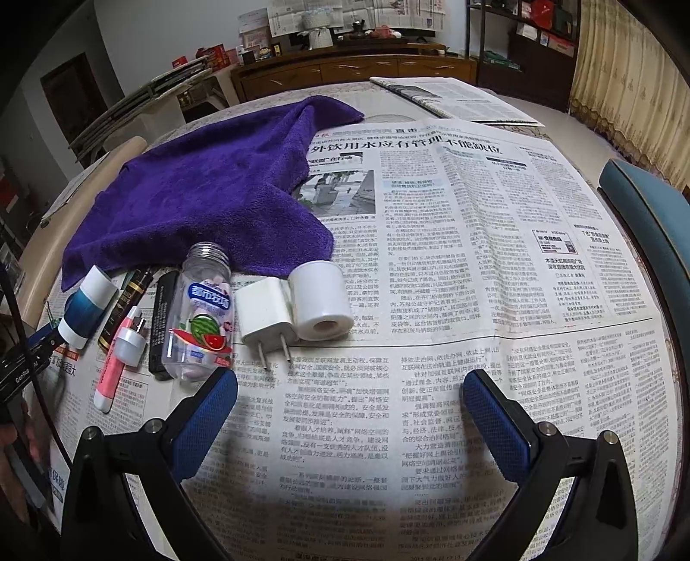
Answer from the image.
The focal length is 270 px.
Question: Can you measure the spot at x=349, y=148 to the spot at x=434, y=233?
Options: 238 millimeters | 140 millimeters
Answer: 140 millimeters

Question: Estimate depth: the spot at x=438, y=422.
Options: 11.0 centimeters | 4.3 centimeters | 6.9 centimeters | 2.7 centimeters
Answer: 11.0 centimeters

